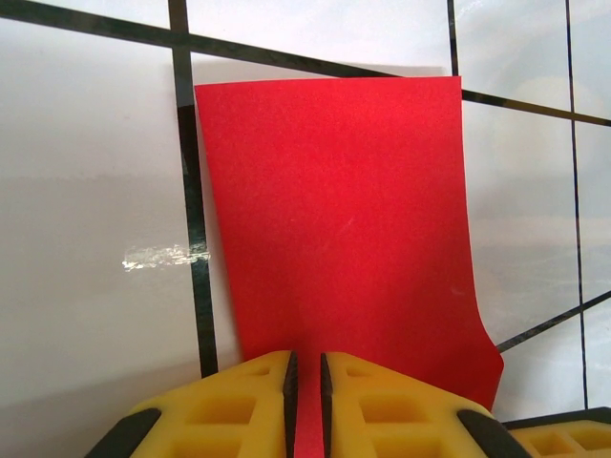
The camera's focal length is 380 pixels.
**Question:** Please give the horizontal and the vertical move that line up the jaws with the red paper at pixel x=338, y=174.
**Answer:** Right by 0.8 centimeters, then up by 4.0 centimeters.

